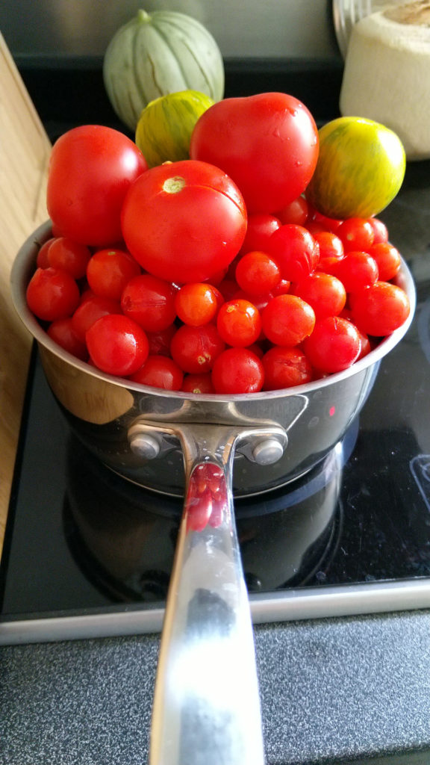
- I want to know how far the pot rim at (40, 337) is from the camera.
- Around 36.8 cm
- What's the distance to the tomato at (187, 220) from the camera position?
- Around 34.2 cm
- Which sits closer to the camera, the pot body at (158, 408) or the round squash at (160, 62), in this frame?
- The pot body
- What's the distance from my viewpoint to the green striped tomato at (356, 168)?
- Around 40.9 cm
- Is distance camera to the large red tomato at (260, 146) smaller than 65 cm? Return a boolean.
- True
- Point (298, 511) is how far from the camera?
- Around 44.2 cm
